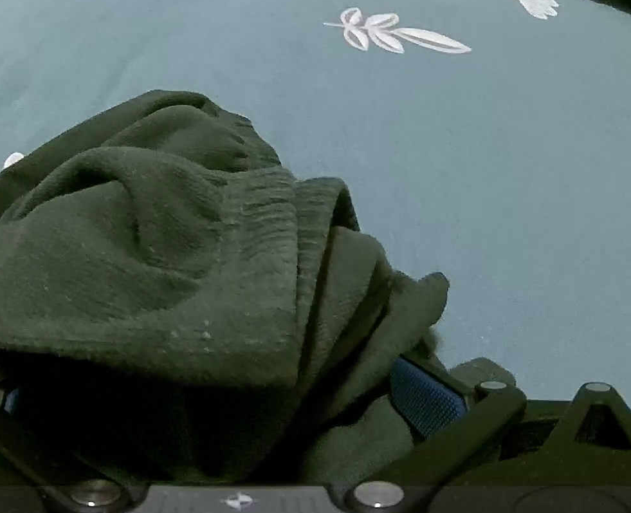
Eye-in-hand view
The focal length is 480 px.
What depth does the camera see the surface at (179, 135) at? 0.189 m.
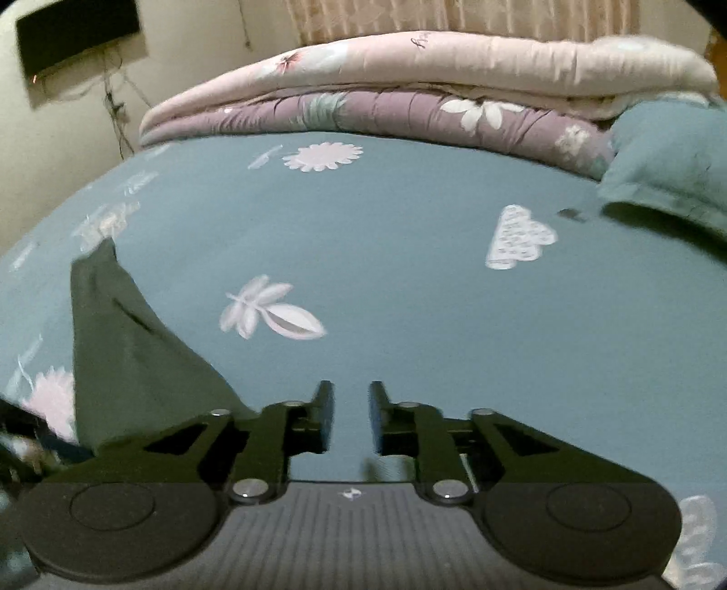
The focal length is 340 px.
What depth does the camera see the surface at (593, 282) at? 0.279 m.
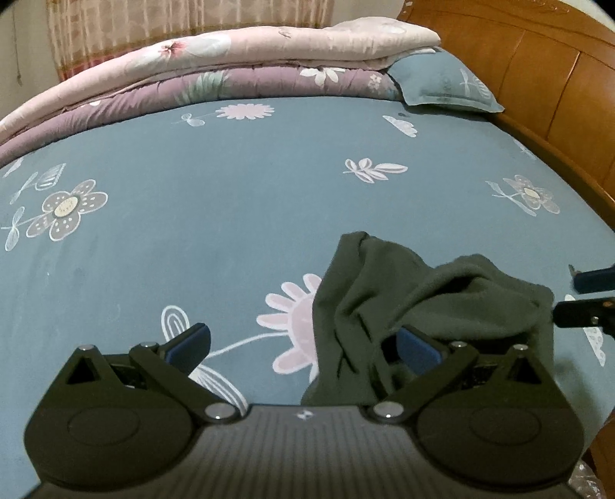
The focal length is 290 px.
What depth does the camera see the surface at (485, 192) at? 0.465 m.
